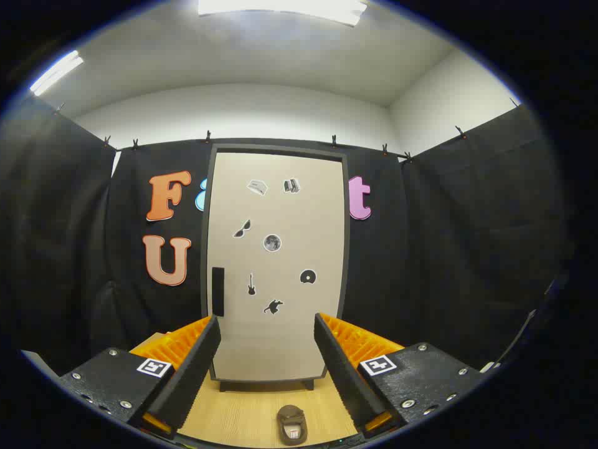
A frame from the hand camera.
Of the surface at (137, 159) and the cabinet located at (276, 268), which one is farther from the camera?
the surface at (137, 159)
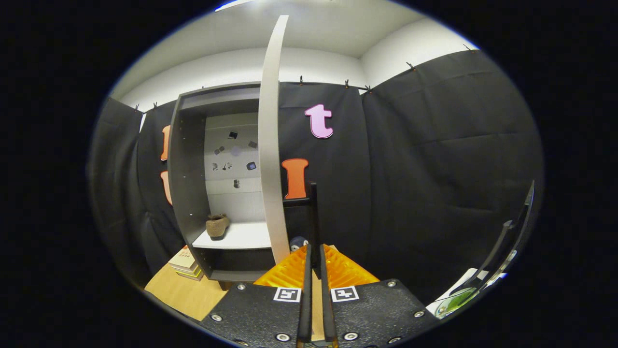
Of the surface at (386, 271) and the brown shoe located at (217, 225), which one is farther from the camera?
the surface at (386, 271)
